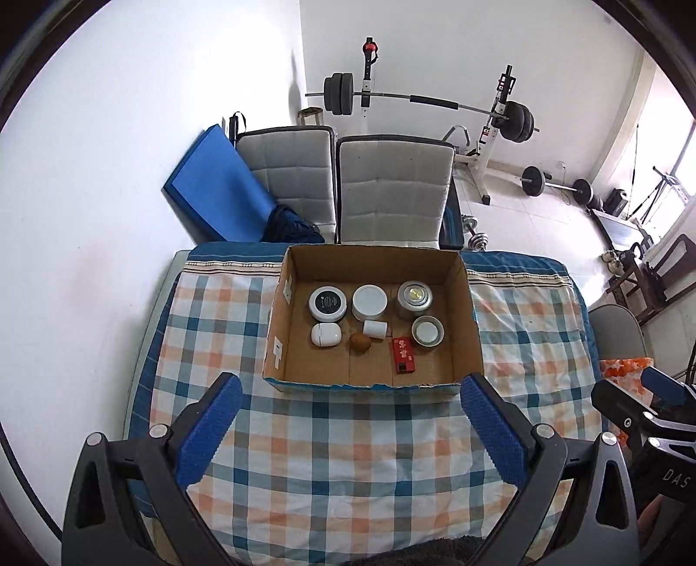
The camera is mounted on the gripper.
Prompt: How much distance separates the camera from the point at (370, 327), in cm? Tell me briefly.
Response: The point at (370, 327) is at a depth of 49.4 centimeters.

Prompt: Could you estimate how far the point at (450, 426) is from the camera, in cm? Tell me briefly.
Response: The point at (450, 426) is at a depth of 42.1 centimeters.

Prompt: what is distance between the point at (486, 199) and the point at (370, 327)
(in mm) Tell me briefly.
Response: The distance from the point at (486, 199) to the point at (370, 327) is 1858 millimeters.

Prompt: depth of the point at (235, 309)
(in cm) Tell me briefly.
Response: From the viewpoint of this photo, the point at (235, 309) is 53.5 centimeters away.

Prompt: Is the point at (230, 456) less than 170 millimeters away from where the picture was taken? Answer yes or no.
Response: no

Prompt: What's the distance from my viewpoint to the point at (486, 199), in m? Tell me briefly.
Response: The point at (486, 199) is at a depth of 1.801 meters.

